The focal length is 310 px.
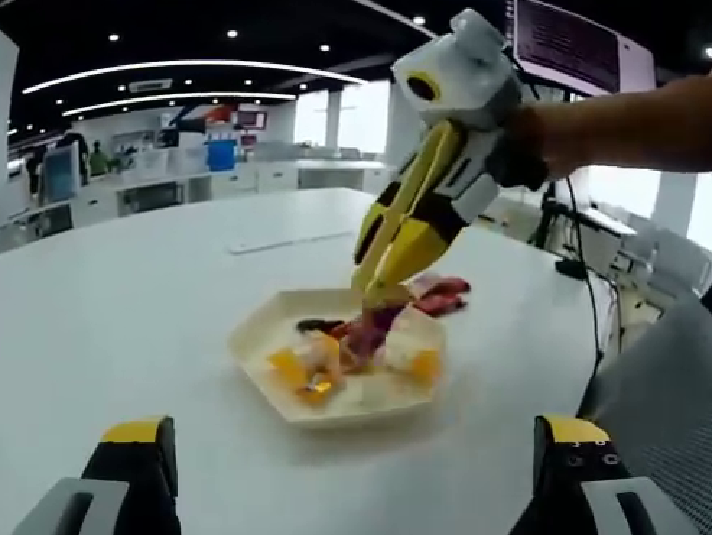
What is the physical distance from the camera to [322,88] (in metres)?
5.569

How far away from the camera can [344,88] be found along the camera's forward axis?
540.3cm

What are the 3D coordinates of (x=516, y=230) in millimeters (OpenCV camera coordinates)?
(1214, -296, 2086)

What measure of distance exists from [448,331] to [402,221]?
20.5 centimetres

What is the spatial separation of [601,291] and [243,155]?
437.6 cm

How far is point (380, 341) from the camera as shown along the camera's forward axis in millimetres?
227

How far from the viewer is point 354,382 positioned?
0.260 meters

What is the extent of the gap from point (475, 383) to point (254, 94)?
7224 mm

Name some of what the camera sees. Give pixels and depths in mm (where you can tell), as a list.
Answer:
- tray [265,336]: 303 mm
- monitor [581,42]

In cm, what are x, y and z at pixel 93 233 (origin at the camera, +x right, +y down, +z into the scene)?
(-78.6, -12.1, 66.1)

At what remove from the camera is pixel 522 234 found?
6.729ft

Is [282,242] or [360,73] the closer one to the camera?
[282,242]

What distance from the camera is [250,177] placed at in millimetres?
2419

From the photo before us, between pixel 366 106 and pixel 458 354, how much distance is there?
19.322 ft

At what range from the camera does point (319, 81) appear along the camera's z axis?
5551 millimetres

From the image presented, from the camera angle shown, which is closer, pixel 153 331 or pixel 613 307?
pixel 153 331

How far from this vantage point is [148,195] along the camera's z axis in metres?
2.607
